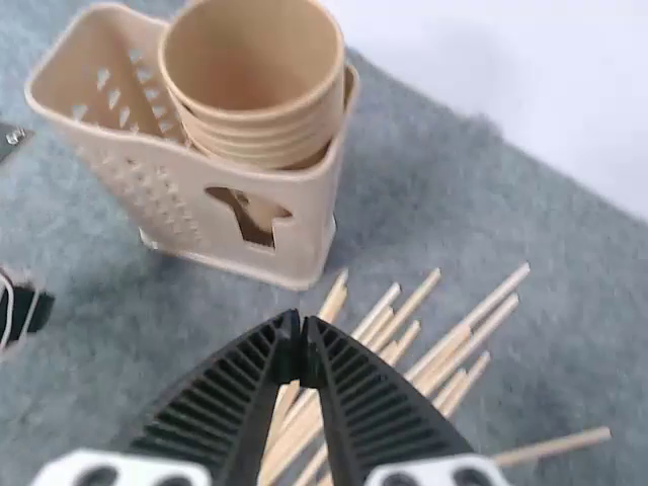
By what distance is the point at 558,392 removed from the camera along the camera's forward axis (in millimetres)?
315

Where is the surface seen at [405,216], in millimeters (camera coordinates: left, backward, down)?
(-69, -369, -18)

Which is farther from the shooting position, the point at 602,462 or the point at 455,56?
the point at 455,56

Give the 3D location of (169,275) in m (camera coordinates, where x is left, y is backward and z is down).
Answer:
(0.116, -0.358, 0.029)

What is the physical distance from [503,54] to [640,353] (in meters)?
0.24

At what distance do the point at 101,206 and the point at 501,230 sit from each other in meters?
0.33

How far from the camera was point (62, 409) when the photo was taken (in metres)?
0.31

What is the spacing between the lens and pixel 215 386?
0.312 feet

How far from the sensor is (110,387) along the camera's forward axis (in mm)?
317

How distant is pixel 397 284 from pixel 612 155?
19.6 centimetres

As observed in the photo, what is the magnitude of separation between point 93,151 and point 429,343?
9.76 inches

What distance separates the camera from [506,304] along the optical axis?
338 mm

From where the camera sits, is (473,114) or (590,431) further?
(473,114)

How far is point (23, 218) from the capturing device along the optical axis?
0.38 meters

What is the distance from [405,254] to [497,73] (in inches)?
6.46

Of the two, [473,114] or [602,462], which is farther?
[473,114]

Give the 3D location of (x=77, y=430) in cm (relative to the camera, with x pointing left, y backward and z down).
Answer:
(16.1, -30.6, 12.8)

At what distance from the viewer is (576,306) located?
0.34 m

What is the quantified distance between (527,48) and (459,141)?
85 mm

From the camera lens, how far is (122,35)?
0.25 m

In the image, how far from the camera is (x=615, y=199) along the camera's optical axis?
37.1 cm
